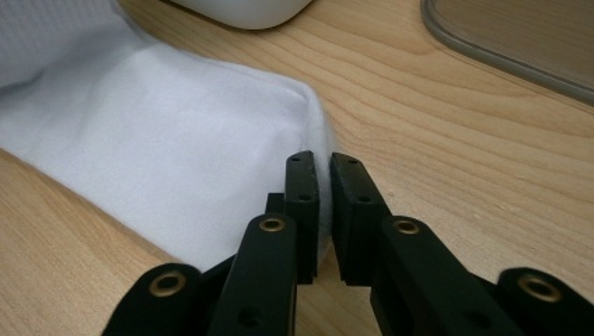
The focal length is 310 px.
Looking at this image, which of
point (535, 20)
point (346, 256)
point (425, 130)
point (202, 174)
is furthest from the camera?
point (535, 20)

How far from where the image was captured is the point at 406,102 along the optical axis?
0.470 ft

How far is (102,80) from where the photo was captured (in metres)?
0.150

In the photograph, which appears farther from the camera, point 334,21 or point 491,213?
point 334,21

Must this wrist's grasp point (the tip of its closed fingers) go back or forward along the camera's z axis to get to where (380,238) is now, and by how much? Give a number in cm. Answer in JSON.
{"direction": "back", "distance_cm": 4.2}

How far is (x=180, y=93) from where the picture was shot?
0.137 m

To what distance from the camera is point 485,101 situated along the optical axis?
14.2 centimetres

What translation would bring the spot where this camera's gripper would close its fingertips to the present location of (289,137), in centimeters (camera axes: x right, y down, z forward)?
(-1.2, -1.8, 0.5)

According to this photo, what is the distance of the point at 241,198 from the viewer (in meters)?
0.103

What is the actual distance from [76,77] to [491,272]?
8.08 inches

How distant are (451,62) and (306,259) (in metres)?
0.133

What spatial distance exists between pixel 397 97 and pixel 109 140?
0.129 m

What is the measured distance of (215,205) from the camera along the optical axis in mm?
103

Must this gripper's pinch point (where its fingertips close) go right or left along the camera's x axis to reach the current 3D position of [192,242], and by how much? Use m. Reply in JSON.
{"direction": "left", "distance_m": 0.042}

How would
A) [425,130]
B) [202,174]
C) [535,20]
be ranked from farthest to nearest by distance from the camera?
1. [535,20]
2. [425,130]
3. [202,174]

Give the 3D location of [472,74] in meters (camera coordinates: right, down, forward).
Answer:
(0.087, -0.046, 0.150)

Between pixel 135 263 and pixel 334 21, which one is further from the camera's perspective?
pixel 334 21

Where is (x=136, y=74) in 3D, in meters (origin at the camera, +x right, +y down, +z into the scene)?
(-0.078, -0.045, 0.148)

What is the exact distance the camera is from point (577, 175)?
12.3 cm

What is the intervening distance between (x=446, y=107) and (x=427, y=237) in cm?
9.7

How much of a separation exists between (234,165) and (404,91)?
0.090 m

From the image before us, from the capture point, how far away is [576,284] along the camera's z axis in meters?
0.105

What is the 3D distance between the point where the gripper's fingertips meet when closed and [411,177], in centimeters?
4.1

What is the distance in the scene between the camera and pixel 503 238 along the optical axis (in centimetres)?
11.3

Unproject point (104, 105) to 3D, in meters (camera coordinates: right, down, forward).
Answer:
(-0.088, -0.029, 0.139)

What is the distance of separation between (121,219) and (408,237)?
0.323 ft

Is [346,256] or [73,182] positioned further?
[73,182]
